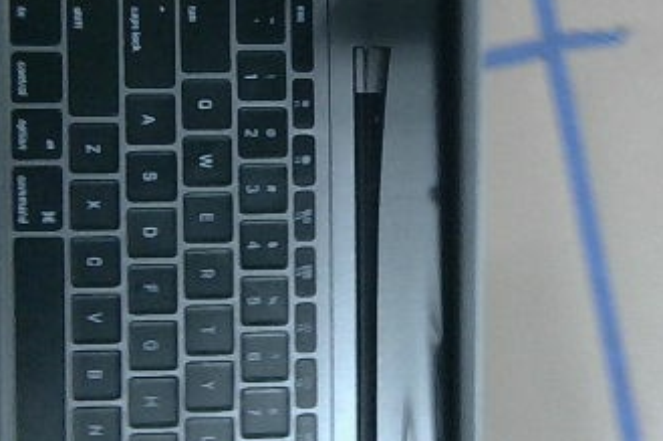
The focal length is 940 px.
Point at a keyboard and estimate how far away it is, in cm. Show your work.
Pixel: (170, 226)
Edges: (15, 327), (325, 324)
Size in the image = √((325 − 15)² + (327 − 324)²) = 310 px
Real size ≈ 9.2 cm
Depth = focal length × real size / size in the image = 940 × 9.2 / 310 = 27.9 cm
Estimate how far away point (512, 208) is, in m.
0.401
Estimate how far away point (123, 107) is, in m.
0.283
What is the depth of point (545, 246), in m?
0.406
